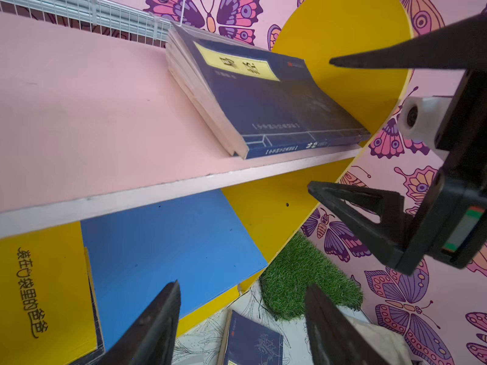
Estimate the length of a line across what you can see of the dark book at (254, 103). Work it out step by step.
Actual span ~ 20.2 cm
Opposite edges: (176, 80), (369, 137)
Span in the image = sqrt((369 - 176)**2 + (137 - 80)**2) = 201 px
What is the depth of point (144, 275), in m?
0.31
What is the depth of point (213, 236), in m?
0.40
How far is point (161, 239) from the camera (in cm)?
36.0
